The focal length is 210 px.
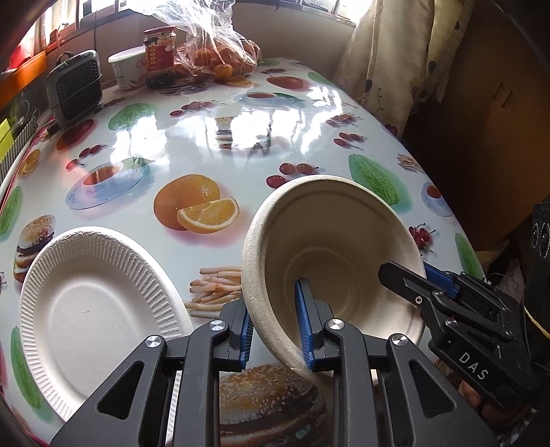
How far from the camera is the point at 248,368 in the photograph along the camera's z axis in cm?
12.3

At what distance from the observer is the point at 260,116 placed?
279 mm

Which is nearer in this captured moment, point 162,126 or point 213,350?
point 213,350

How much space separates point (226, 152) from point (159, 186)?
84 mm

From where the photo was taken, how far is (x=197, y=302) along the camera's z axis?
14.1 cm

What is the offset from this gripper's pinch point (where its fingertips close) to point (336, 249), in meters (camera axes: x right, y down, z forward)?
(0.048, -0.021, 0.025)

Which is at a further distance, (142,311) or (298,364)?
(142,311)

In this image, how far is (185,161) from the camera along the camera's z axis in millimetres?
207

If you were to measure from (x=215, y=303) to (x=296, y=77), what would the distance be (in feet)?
1.640

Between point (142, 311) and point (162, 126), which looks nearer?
point (142, 311)

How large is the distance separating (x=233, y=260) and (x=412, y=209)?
233mm

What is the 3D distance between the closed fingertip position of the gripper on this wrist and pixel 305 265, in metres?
0.031

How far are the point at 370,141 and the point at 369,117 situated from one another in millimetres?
96

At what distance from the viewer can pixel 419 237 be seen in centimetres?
21.5

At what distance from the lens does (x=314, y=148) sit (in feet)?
0.848

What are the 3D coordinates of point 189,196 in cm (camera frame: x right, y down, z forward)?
(-7.8, -3.2, 18.5)

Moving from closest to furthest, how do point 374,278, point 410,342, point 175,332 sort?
point 410,342 < point 175,332 < point 374,278

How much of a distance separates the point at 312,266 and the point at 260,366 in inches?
3.20

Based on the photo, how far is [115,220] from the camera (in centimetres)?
15.8

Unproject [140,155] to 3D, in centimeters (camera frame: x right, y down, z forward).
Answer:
(-15.8, -8.9, 20.2)

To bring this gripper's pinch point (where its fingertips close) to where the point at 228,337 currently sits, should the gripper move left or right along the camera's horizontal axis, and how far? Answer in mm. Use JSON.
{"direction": "left", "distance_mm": 18}

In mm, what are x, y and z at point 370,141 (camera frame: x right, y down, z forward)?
(160, -149, 301)

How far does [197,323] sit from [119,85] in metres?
0.504

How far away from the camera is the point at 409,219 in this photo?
0.226 m

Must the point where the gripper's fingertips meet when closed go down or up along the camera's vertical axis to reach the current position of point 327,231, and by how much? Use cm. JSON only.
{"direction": "up", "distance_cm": 3.4}

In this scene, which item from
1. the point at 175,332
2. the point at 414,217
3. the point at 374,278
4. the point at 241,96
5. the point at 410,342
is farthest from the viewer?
the point at 241,96

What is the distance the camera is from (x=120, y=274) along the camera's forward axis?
11.6 centimetres
